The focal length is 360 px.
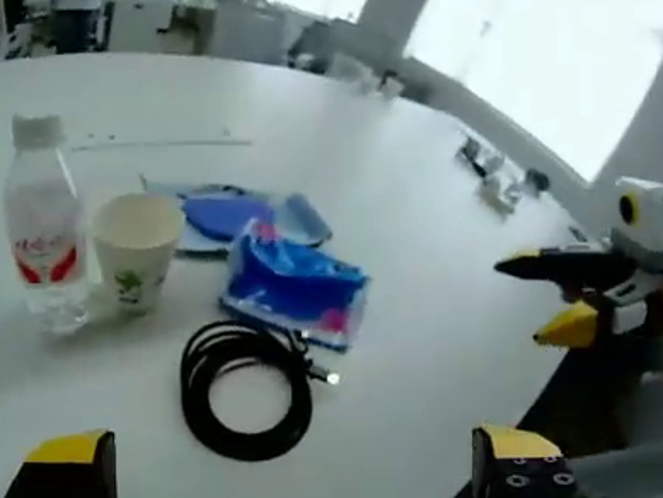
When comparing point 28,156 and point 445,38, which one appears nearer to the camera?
point 28,156

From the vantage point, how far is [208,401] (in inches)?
9.12

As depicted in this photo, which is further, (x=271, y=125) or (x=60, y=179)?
(x=271, y=125)

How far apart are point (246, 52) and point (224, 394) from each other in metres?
2.187

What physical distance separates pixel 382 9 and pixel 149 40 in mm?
1977

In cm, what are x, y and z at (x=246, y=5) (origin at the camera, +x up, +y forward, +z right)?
(147.1, 177.1, -44.7)

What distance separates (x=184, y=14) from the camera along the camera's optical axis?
11.589 ft

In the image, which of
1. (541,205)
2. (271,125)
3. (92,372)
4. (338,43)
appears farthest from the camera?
(338,43)

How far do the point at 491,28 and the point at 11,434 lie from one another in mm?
2957

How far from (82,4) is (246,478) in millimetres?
2788

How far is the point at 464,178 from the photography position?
3.152ft

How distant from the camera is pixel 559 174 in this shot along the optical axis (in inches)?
77.43

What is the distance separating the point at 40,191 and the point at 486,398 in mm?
452

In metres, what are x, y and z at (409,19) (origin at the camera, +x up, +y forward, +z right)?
(1.854, 2.463, 0.691)

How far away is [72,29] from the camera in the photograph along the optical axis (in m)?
1.721

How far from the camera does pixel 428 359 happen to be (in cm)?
37.4

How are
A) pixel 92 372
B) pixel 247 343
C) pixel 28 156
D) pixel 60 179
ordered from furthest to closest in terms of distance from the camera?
pixel 247 343
pixel 92 372
pixel 60 179
pixel 28 156

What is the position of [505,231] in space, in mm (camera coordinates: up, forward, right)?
(50, 803, 421)

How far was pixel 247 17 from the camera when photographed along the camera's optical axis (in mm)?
1825

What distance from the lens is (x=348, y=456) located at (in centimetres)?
25.4

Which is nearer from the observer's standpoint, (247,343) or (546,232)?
(247,343)

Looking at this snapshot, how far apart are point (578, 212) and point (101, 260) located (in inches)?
95.77

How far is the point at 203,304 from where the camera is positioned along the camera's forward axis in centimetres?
30.8
